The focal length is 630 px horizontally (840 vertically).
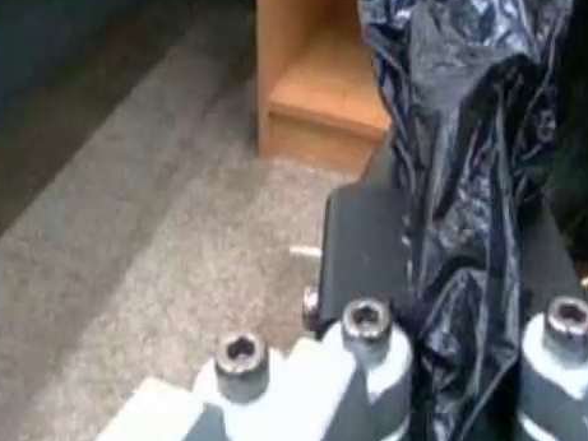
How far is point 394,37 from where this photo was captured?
0.374ft

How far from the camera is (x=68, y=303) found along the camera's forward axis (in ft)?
2.19

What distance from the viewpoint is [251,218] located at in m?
0.75

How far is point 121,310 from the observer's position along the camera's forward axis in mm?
663

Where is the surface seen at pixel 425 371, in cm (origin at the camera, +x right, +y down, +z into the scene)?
(2.1, 1.8, 9.6)

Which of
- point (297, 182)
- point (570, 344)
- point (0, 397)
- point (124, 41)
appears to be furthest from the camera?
point (124, 41)

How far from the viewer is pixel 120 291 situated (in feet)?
2.23

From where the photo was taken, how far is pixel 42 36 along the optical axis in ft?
1.82

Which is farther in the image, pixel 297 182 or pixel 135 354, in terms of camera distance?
pixel 297 182

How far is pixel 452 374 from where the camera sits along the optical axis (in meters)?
0.09

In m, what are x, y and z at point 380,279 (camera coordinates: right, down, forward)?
(0.015, 0.007, 0.104)

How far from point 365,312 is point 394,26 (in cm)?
4.2

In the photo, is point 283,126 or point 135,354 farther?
point 283,126

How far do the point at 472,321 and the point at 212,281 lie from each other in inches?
23.83

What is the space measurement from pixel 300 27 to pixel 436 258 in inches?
30.43

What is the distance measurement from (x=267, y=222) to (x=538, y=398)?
0.66 metres

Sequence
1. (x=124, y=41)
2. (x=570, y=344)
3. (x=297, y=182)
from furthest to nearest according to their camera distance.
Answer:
(x=124, y=41)
(x=297, y=182)
(x=570, y=344)

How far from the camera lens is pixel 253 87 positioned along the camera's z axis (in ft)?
3.09

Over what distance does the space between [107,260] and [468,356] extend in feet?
2.15

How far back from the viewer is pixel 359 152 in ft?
2.59

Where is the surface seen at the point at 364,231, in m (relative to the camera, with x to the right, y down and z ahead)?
(0.013, 0.001, 0.113)

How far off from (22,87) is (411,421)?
20.57 inches

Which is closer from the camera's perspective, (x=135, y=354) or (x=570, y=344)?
(x=570, y=344)
